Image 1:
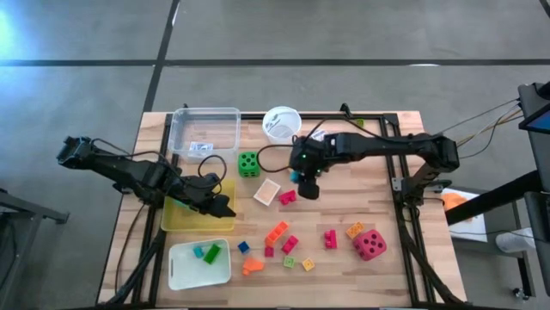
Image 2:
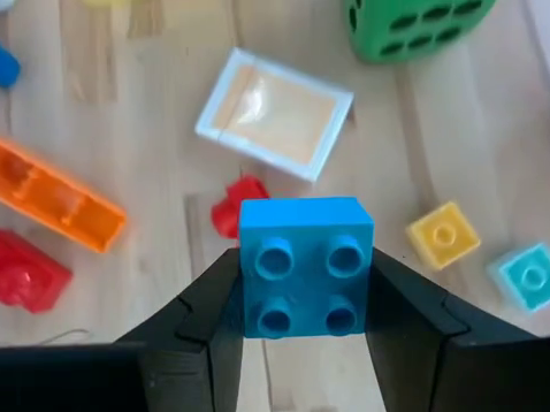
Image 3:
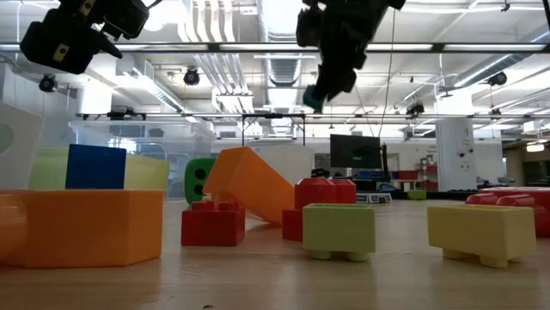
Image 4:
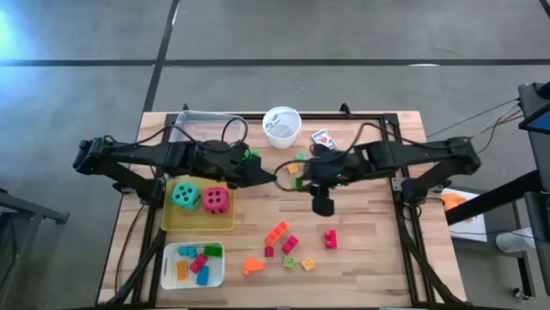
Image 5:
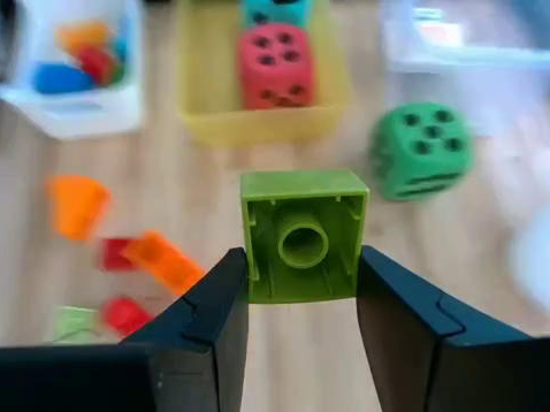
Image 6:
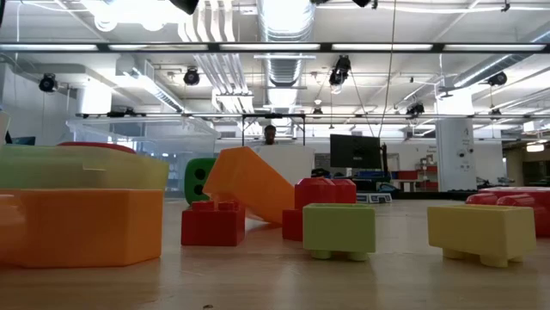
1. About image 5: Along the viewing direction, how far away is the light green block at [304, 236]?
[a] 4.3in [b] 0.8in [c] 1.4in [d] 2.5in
a
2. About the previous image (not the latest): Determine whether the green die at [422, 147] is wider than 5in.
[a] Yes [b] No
b
